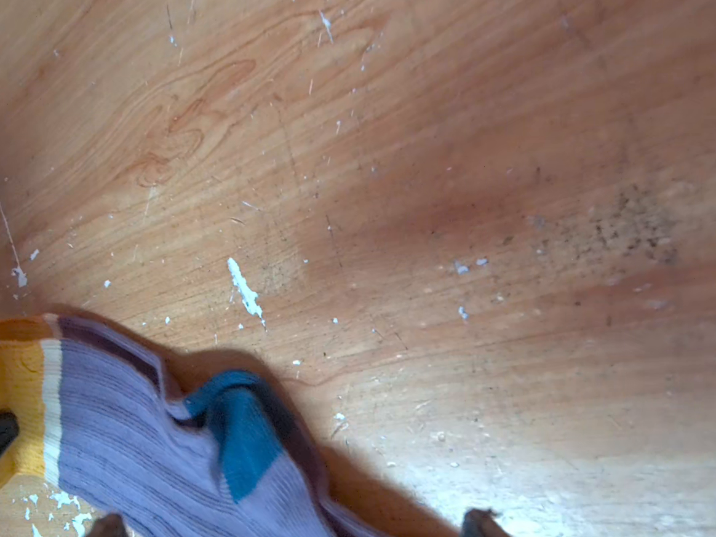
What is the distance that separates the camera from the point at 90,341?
203 mm

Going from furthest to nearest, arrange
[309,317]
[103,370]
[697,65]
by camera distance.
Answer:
[103,370] > [309,317] > [697,65]

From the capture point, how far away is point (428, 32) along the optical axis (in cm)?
15.2

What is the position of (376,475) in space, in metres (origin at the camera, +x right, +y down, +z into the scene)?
(0.006, 0.076, 0.160)

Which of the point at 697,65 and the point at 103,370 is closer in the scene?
the point at 697,65

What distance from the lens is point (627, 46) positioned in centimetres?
13.5

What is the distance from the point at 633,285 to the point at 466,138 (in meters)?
0.065

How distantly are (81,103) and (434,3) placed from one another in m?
0.187

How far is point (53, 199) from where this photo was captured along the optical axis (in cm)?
22.3

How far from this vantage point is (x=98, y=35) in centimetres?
20.7

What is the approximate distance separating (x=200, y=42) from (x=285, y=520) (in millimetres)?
194

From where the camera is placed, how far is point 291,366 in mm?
172

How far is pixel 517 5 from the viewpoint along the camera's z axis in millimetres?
144

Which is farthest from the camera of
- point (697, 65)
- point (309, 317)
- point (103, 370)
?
point (103, 370)

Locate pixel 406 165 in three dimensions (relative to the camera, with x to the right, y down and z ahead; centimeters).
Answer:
(1.6, -3.4, 15.5)

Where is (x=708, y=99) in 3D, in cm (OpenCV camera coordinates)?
(9.1, -4.1, 12.9)

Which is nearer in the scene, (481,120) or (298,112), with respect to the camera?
(481,120)

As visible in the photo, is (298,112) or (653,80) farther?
(298,112)

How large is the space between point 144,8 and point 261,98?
0.275ft

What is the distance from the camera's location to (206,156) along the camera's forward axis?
185 millimetres

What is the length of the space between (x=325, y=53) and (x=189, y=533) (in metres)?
0.205

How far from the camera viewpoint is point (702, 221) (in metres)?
0.129

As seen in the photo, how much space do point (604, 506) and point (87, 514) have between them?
262mm
